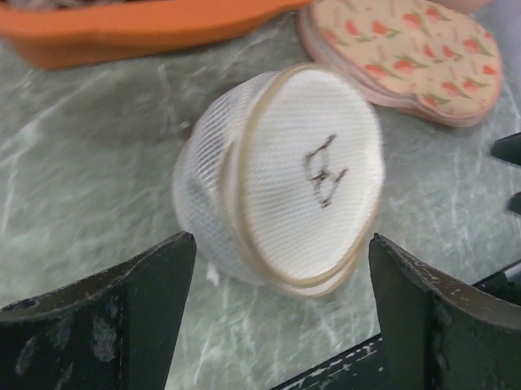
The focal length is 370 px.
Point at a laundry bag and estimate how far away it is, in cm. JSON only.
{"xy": [277, 177], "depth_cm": 23.9}
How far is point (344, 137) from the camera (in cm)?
28.7
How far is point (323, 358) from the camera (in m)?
0.35
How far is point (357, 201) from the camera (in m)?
0.31
